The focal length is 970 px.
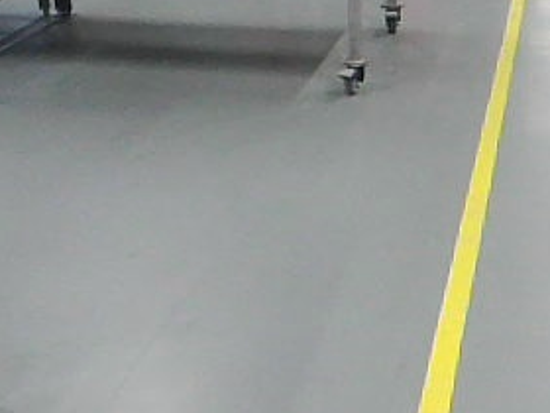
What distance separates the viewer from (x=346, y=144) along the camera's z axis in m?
2.877

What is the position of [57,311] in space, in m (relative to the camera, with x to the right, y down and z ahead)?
(-0.461, 0.227, 2.129)

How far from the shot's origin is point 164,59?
3692 mm

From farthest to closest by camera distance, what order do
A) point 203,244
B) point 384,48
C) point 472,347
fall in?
point 384,48 → point 203,244 → point 472,347

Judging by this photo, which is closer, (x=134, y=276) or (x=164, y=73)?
(x=134, y=276)

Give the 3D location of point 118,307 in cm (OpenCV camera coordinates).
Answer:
(-33.5, 22.0, 212.9)

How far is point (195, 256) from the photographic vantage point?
2316 millimetres

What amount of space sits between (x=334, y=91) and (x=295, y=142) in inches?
17.98

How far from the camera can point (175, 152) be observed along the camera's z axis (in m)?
2.898

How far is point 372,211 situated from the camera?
247.2cm

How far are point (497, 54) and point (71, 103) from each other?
1532 millimetres

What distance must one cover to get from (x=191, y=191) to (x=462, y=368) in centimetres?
105.3

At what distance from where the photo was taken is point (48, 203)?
262.8 centimetres

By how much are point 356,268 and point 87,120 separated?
1.286 meters

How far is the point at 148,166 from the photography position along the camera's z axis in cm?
282.0

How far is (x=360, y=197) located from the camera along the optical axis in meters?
2.558

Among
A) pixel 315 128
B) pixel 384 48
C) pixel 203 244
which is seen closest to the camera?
pixel 203 244

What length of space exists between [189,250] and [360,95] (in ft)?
3.763

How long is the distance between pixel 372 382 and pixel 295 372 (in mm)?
153

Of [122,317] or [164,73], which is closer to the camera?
[122,317]

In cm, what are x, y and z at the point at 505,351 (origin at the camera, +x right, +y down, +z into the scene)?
(45.6, 28.7, 188.1)

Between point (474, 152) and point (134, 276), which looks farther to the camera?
point (474, 152)

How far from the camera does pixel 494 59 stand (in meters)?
3.519
